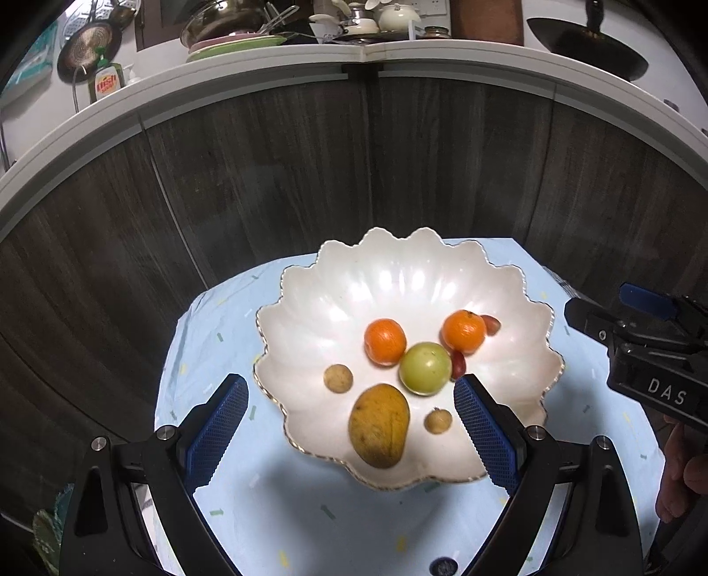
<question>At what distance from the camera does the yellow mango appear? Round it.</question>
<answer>The distance from the camera to the yellow mango is 18 cm.</answer>
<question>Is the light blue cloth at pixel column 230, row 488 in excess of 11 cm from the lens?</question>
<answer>yes</answer>
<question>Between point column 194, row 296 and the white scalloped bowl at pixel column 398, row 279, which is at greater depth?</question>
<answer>Out of point column 194, row 296 and the white scalloped bowl at pixel column 398, row 279, the one further from the camera is point column 194, row 296.</answer>
